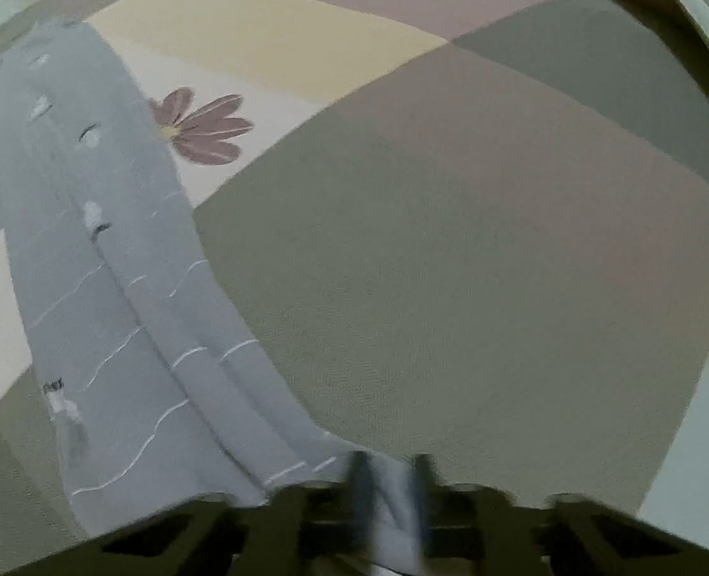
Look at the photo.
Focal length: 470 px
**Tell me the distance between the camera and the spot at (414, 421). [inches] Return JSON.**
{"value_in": 6.1}

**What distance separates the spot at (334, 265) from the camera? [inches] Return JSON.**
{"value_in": 7.5}

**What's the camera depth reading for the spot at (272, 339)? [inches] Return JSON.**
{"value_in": 6.8}

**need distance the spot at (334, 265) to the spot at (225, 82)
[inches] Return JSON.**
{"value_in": 6.2}

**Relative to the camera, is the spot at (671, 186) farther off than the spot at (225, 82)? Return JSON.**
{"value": false}

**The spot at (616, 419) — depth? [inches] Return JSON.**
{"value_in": 6.1}

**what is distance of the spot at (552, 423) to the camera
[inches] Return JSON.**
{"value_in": 6.1}

